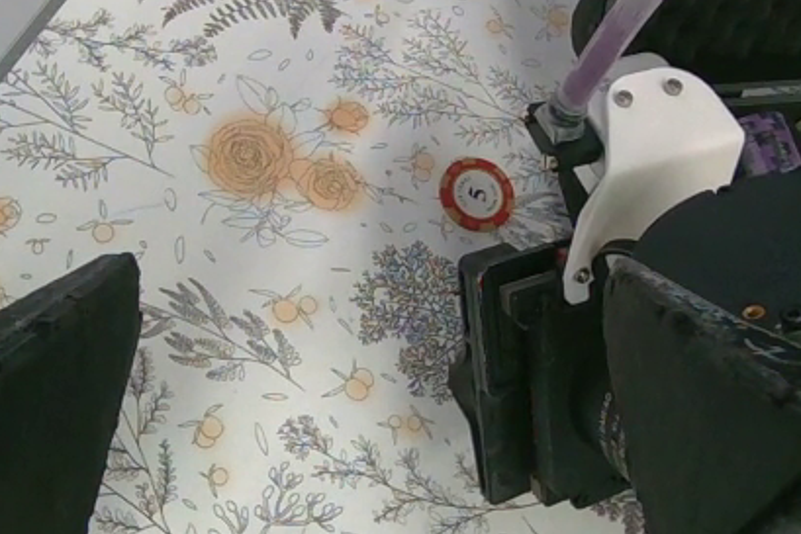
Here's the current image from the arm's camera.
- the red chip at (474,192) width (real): 4.0 cm
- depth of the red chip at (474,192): 43.1 cm
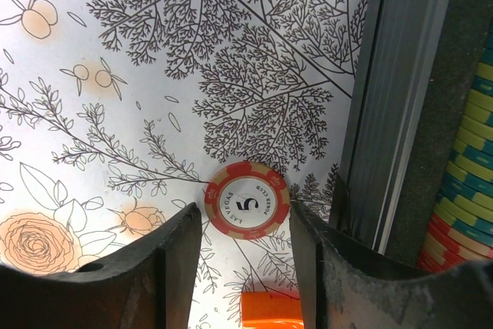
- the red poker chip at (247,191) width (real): 4.0 cm
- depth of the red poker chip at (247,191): 14.7 cm
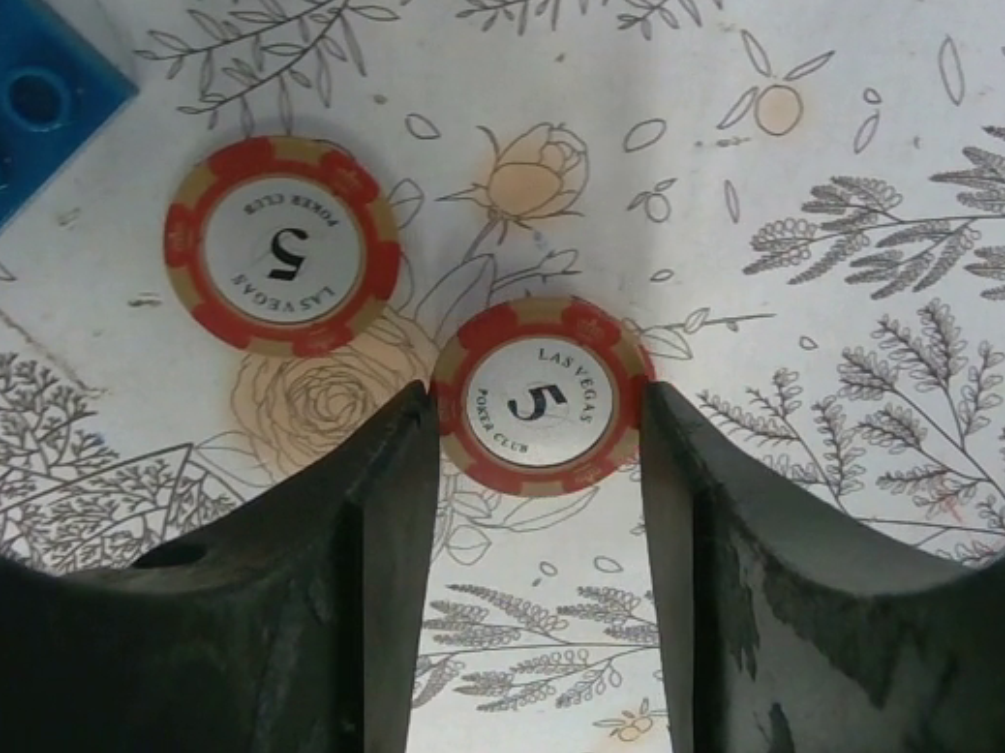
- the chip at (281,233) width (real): 4.0 cm
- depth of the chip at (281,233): 14.4 cm
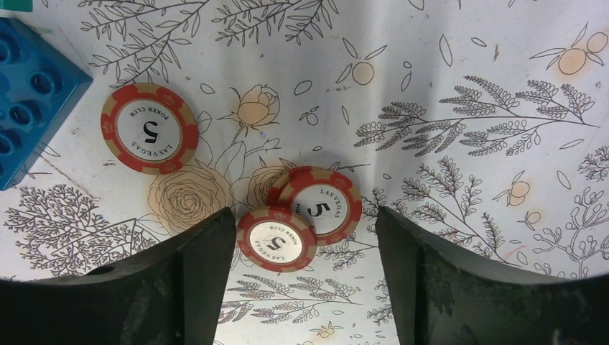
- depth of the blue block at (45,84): 11.5 cm
